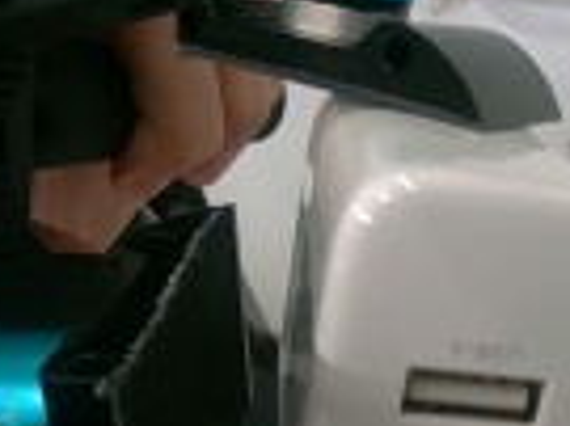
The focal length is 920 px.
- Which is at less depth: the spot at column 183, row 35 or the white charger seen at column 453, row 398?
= white charger seen at column 453, row 398
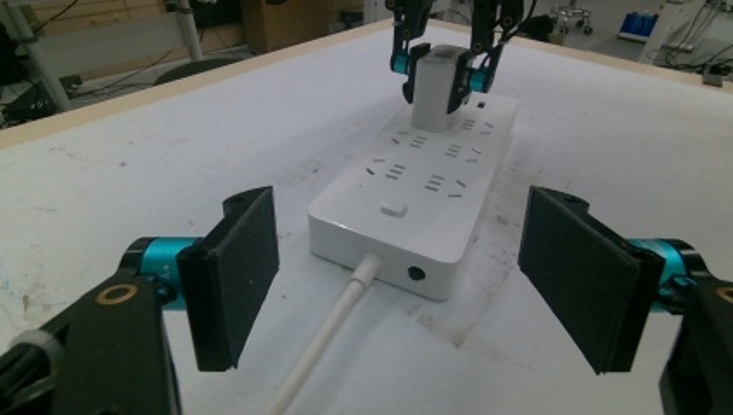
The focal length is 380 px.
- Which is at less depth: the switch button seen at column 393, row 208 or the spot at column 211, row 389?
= spot at column 211, row 389
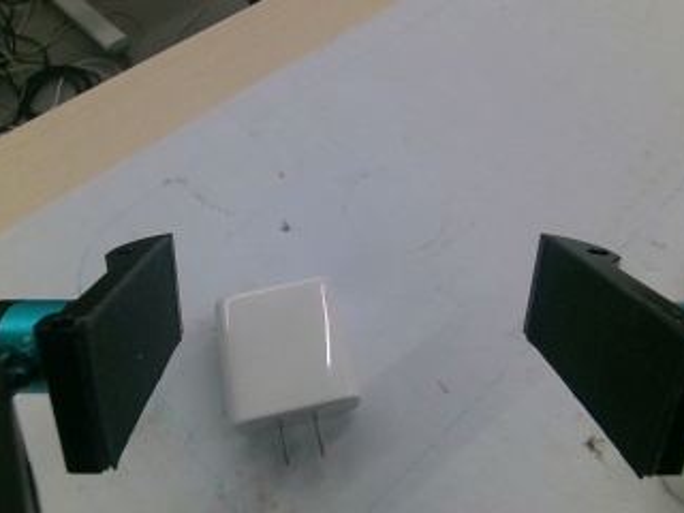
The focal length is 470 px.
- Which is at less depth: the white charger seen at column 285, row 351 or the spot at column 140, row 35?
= white charger seen at column 285, row 351
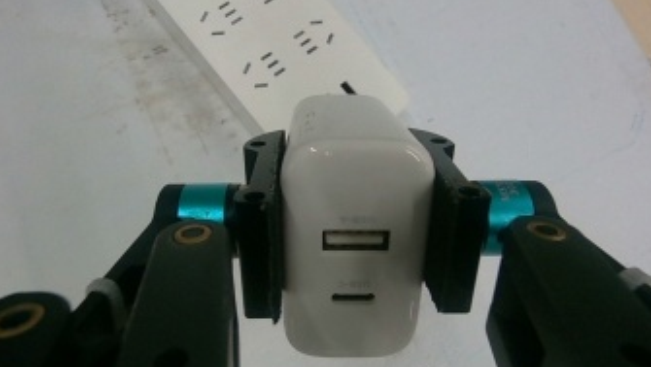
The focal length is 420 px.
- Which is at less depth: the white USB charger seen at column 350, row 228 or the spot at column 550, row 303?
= spot at column 550, row 303
